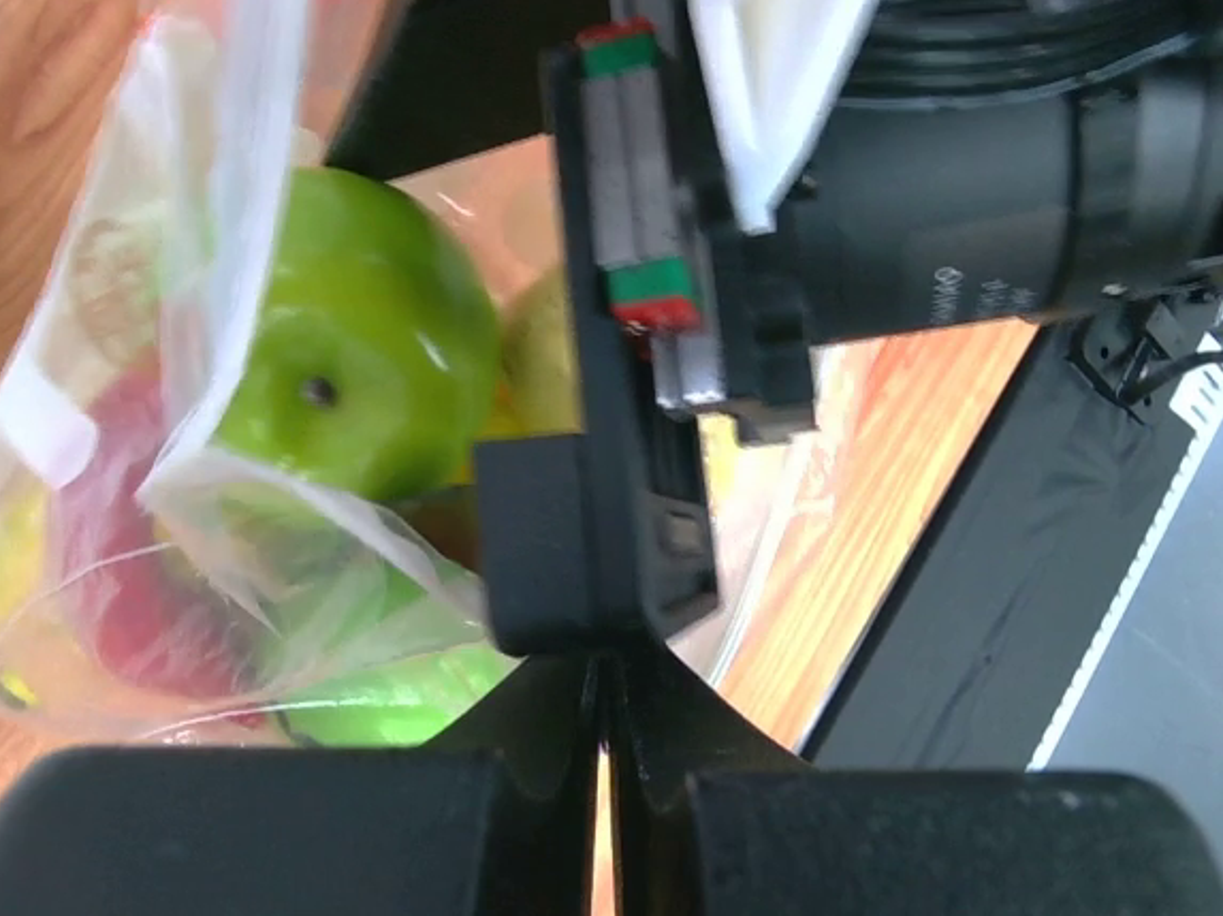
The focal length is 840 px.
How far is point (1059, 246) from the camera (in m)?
0.102
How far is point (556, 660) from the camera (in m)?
0.104
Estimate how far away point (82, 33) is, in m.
0.247
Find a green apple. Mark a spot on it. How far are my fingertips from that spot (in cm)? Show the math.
Where the fingertips would meet: at (605, 603), depth ≈ 14.9 cm
Green apple: at (368, 385), depth ≈ 16.8 cm
Forward = object depth - fingertip depth = 16.8 - 14.9 = 1.9 cm
Right of the fingertips ≈ -4.8 cm
Down from the fingertips ≈ -4.1 cm
Straight-line distance = √(forward² + right² + down²) = √(1.9² + (-4.8)² + (-4.1)²) = 6.6 cm
